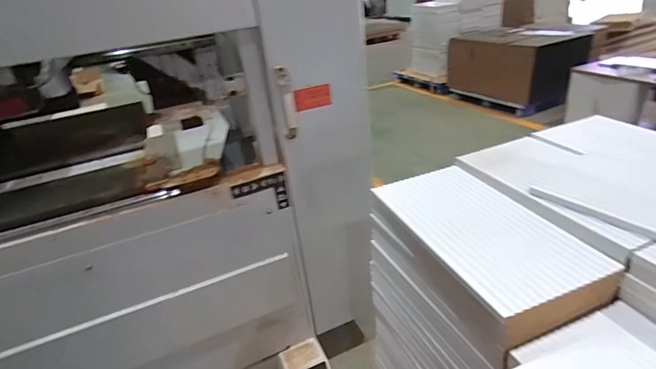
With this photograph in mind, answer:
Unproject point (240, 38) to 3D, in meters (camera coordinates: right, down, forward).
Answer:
(-0.219, -0.364, 0.965)

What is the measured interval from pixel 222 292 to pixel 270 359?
0.383 m

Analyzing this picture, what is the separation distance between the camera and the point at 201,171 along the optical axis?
1.060 metres

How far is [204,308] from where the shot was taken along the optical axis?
1.185m

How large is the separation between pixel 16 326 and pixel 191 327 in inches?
16.88

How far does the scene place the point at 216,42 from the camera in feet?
5.345

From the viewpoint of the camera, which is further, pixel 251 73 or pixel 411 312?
pixel 251 73

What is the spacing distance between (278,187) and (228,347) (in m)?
0.586

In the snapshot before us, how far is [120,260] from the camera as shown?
1.033 m

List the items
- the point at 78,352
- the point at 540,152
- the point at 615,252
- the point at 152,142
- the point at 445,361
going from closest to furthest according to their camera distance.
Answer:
the point at 615,252
the point at 445,361
the point at 540,152
the point at 78,352
the point at 152,142

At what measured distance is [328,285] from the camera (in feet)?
4.459

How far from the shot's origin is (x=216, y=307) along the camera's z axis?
119.9cm

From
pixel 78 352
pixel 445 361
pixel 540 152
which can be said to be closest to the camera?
pixel 445 361

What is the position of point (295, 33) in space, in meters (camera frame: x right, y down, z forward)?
(-0.083, -0.390, 0.999)

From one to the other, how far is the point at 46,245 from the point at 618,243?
120.8 cm

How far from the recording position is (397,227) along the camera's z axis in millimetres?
828

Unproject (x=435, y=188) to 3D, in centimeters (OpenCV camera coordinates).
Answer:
(25.3, 0.9, 90.9)

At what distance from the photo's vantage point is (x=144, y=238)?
103.7 cm

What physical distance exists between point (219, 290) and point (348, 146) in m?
0.595

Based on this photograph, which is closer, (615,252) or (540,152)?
(615,252)

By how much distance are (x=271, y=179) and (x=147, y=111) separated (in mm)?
1087

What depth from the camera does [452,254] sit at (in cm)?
70.1

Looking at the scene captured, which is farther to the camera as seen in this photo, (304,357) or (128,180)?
(304,357)
